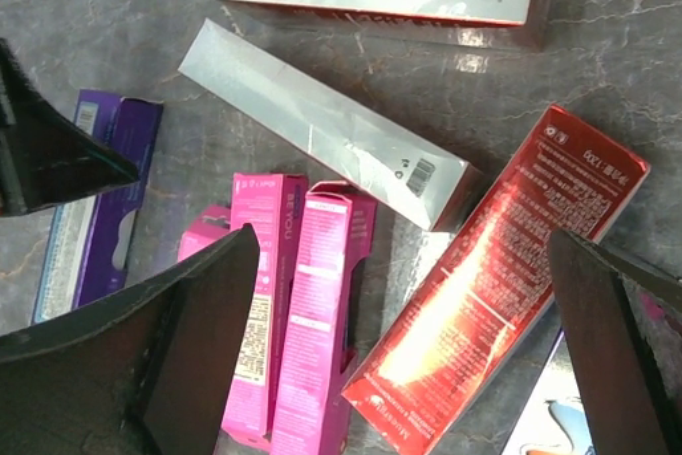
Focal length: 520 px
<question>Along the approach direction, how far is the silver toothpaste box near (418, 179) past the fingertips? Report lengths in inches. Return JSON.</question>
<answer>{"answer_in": 3.2}</answer>
